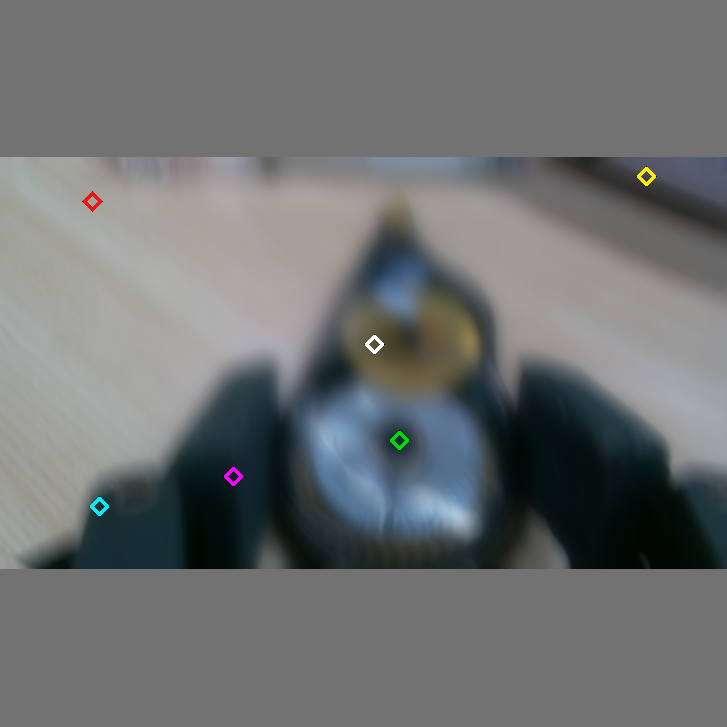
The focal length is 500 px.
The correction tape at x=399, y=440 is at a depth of 8.1 cm.
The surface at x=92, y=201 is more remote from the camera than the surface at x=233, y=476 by 9.5 cm.
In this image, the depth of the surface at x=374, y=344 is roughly 9.0 cm.
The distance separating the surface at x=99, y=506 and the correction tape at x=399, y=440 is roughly 4.4 cm.
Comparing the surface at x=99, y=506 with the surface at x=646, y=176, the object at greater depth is the surface at x=646, y=176.
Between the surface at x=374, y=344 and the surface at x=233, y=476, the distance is 3.6 cm.
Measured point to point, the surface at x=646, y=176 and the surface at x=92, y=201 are 17.3 cm apart.
